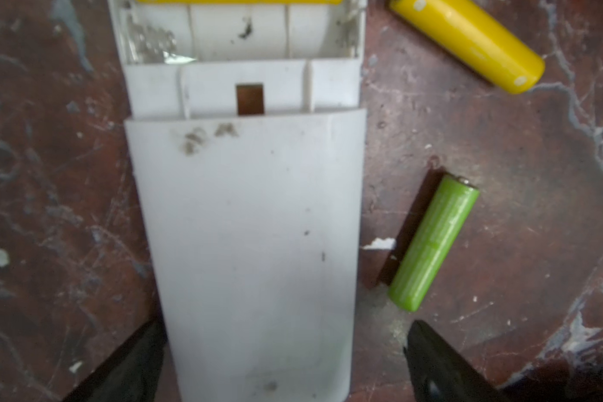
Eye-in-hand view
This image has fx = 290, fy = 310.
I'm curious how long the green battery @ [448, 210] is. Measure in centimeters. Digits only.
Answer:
4.4
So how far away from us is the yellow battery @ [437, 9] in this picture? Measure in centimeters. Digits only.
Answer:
6.8
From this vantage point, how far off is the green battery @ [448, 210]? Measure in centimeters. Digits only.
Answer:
8.6
